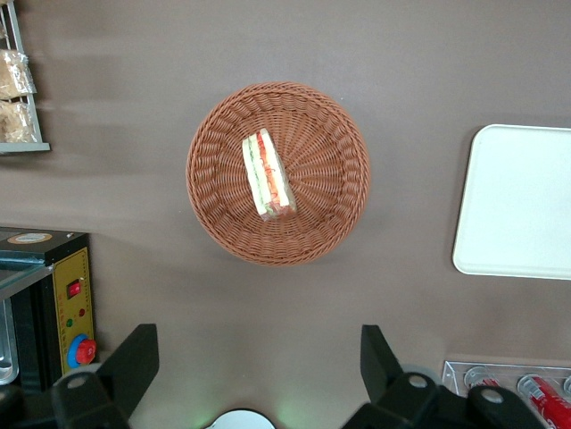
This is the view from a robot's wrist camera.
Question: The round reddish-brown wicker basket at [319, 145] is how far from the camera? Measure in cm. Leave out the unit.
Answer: 57.8

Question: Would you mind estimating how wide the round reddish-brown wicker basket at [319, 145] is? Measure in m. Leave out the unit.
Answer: 0.290

